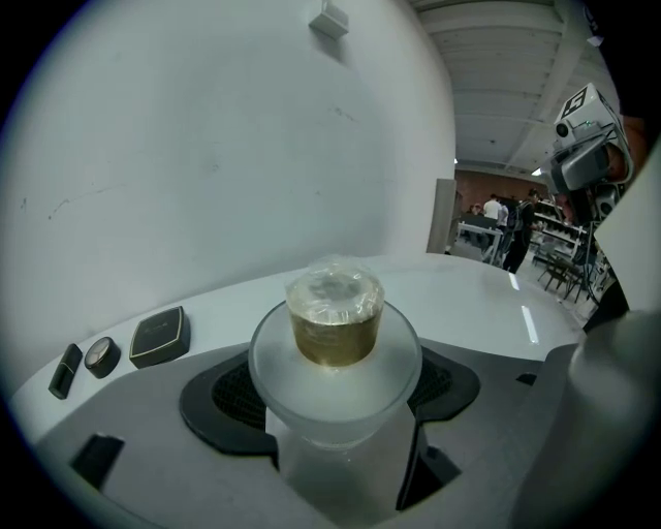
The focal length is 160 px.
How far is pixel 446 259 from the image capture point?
1.058ft

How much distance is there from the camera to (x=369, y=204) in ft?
1.392

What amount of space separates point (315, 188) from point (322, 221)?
0.071 meters

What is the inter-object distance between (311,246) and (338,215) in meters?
0.100

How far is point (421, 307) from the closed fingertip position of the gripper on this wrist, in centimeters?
11.8

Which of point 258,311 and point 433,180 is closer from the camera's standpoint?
point 258,311

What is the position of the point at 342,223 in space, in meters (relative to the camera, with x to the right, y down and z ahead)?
(0.023, -0.099, 0.372)

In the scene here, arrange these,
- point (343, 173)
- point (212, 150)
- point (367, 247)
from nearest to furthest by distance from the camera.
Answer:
point (212, 150)
point (343, 173)
point (367, 247)

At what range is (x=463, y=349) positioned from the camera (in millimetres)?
122

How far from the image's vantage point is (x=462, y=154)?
3193 millimetres

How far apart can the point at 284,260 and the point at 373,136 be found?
40.9cm

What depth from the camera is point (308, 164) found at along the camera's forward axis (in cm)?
26.4

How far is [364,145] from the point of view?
0.343 meters

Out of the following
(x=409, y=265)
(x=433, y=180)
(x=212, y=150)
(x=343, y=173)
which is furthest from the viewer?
(x=433, y=180)

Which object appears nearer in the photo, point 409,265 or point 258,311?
point 258,311

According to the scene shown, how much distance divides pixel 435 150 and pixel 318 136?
3.125 ft

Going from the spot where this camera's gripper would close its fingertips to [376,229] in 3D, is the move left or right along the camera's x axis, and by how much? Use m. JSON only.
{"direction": "right", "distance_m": 0.133}

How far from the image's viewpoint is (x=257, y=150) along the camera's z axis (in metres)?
0.197

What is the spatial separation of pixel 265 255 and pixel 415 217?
0.751m

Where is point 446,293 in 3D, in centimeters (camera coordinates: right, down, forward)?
(16.8, 4.4, 19.9)

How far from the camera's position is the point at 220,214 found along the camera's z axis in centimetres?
19.2

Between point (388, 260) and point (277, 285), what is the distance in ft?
0.734

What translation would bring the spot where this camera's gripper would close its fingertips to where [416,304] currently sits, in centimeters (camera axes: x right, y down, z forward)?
(9.6, -0.4, 6.7)

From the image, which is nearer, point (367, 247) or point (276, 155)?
point (276, 155)

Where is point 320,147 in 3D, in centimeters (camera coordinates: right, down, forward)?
(-2.4, -23.3, 26.7)

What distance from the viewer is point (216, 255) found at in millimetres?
204
